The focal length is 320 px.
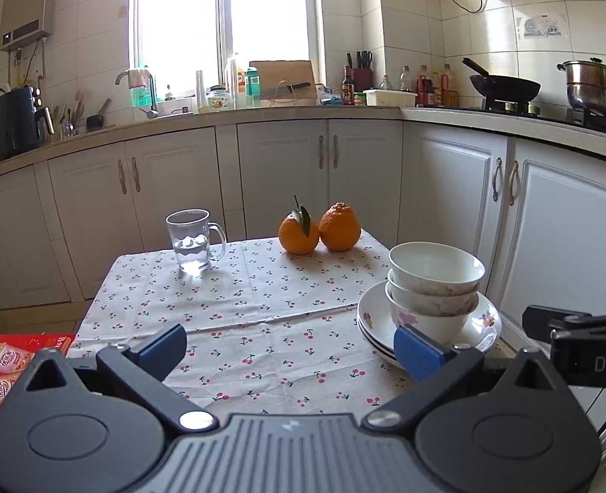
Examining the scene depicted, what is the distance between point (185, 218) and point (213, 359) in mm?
302

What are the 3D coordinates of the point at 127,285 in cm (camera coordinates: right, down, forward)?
(-31.3, 6.9, 50.7)

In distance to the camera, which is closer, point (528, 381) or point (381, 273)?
point (528, 381)

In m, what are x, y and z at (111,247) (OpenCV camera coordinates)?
(-0.830, 0.003, 1.205)

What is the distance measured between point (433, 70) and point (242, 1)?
1.16 m

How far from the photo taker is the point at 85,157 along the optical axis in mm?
1028

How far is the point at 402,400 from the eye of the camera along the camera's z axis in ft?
0.21

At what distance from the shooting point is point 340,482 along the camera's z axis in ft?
0.13

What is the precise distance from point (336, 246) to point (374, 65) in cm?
141.9

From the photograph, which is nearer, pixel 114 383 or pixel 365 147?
pixel 114 383

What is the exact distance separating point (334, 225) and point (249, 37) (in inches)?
60.12

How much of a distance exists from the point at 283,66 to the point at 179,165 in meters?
0.85

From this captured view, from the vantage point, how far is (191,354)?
359mm

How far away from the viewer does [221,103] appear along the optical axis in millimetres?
1461

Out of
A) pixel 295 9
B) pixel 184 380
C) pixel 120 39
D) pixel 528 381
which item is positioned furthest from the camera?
pixel 295 9

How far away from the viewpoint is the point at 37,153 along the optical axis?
3.029ft

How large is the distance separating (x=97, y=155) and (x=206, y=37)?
961 millimetres

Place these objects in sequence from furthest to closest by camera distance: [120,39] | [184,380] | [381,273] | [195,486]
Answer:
[120,39]
[381,273]
[184,380]
[195,486]

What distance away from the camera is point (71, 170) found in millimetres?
1026

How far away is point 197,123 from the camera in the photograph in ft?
3.61

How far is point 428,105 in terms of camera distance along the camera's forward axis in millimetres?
1398

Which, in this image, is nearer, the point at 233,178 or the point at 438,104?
the point at 233,178

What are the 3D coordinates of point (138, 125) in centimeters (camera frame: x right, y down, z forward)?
(-61.8, -46.3, 103.4)
